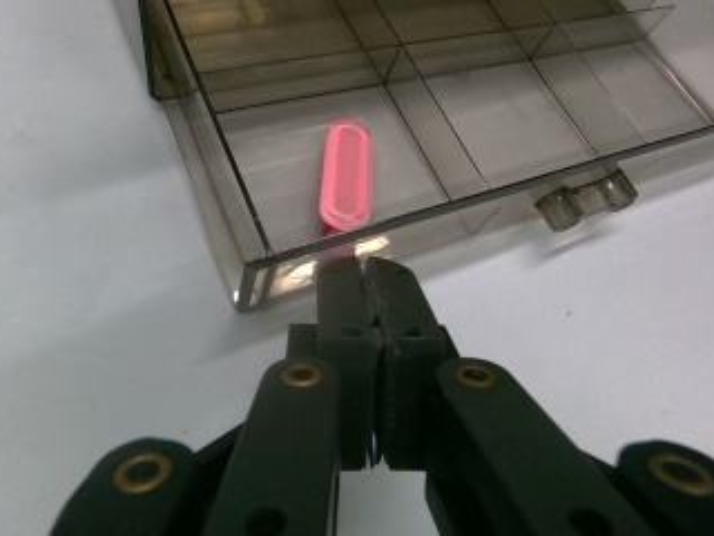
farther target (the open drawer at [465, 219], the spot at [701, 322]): The spot at [701, 322].
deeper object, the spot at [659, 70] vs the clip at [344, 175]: The spot at [659, 70].
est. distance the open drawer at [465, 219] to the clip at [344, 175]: 37 millimetres.
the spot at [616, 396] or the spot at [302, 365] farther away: The spot at [616, 396].
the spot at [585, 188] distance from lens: 159 millimetres.
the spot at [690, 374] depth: 162 millimetres.
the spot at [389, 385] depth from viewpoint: 73 millimetres.
